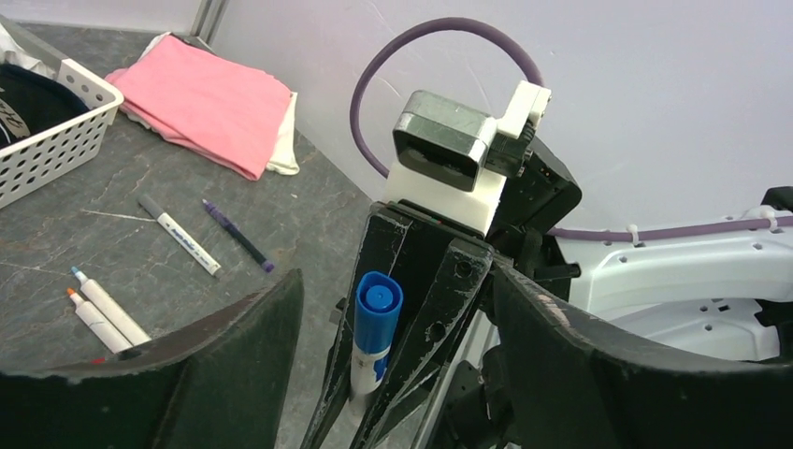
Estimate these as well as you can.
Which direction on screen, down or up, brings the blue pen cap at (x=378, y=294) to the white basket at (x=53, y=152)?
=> Up
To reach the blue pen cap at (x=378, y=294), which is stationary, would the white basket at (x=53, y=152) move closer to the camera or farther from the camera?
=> Closer
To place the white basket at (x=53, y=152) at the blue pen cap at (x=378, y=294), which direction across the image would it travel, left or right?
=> Right
